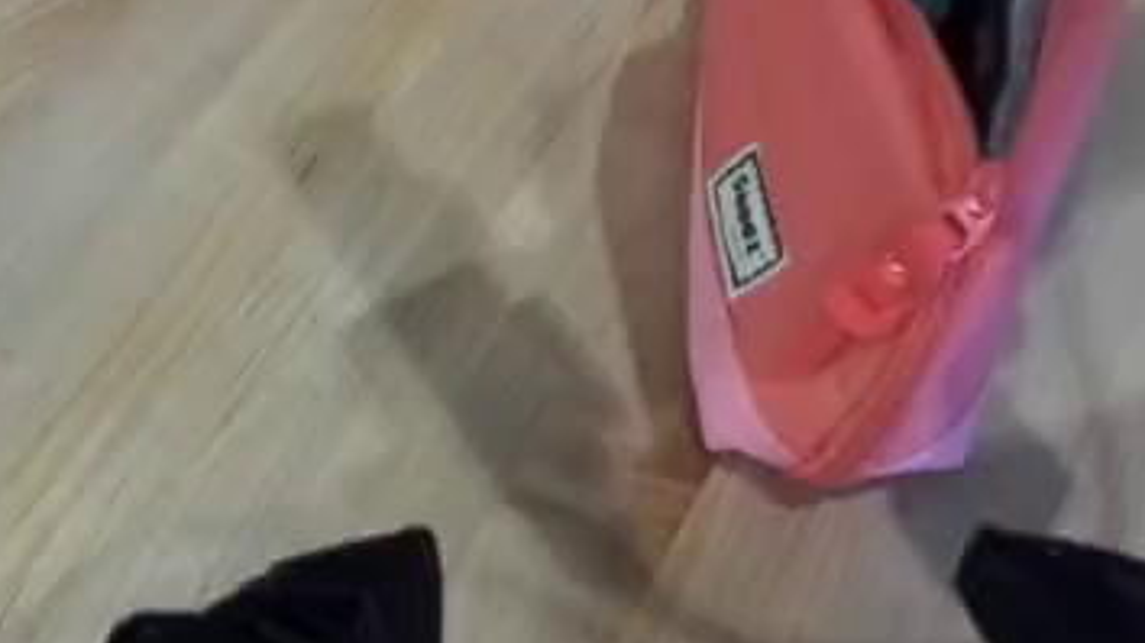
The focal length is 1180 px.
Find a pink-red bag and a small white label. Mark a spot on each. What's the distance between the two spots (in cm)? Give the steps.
Pink-red bag: at (868, 224), depth ~ 27.2 cm
Small white label: at (745, 221), depth ~ 31.0 cm
Offset in the image plane ~ 2.0 cm
Depth offset = 31.0 - 27.2 = 3.8 cm
Total distance = sqrt(offset in the image plane**2 + depth offset**2) = sqrt(2.0**2 + 3.8**2) = 4.3 cm
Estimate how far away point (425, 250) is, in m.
0.343
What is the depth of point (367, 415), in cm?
32.2
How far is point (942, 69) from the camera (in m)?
0.263
